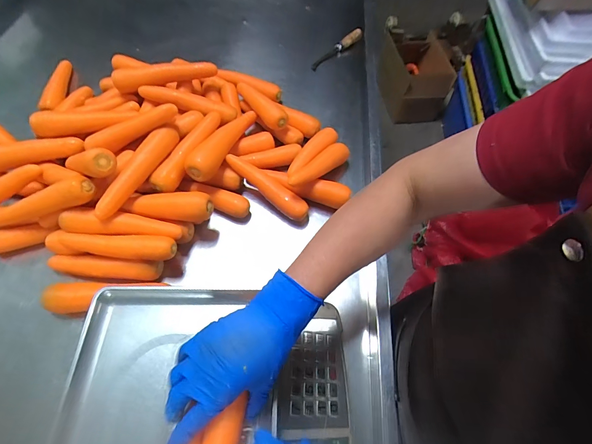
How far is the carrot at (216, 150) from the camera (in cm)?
62.2
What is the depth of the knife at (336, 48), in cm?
98.0
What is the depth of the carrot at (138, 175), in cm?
55.3
